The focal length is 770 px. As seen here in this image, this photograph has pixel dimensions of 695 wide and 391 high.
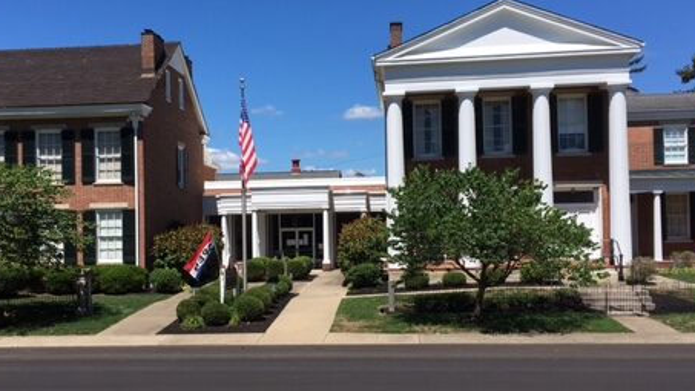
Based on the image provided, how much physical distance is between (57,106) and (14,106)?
72.0 inches

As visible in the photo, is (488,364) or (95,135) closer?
(488,364)

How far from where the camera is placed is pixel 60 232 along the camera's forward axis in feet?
72.1

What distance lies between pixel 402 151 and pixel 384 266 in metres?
4.57

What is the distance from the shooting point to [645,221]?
3555 centimetres

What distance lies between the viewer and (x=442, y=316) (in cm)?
2148

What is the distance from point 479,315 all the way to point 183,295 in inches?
467

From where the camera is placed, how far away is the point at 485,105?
30.8 m

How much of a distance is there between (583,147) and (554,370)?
721 inches

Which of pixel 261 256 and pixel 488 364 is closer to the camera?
pixel 488 364

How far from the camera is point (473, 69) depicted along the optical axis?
29.6 m

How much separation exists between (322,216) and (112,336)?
1968 cm

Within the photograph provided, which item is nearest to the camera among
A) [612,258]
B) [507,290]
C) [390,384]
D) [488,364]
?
[390,384]

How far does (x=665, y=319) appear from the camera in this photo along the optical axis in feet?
67.7

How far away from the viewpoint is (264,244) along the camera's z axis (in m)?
37.8

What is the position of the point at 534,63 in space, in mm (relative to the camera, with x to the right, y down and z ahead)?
(6992, -4944, 29339)

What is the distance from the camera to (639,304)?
72.6 feet

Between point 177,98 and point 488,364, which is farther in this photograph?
point 177,98

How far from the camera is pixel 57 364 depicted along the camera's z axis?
15486mm

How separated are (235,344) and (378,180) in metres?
23.2

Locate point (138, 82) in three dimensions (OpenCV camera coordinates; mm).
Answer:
(-8601, -4682, 31247)

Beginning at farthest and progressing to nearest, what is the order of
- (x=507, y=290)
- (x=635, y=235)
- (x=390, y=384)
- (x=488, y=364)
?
(x=635, y=235) → (x=507, y=290) → (x=488, y=364) → (x=390, y=384)

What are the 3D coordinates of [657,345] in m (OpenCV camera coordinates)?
(6.89, 3.35, 17.56)
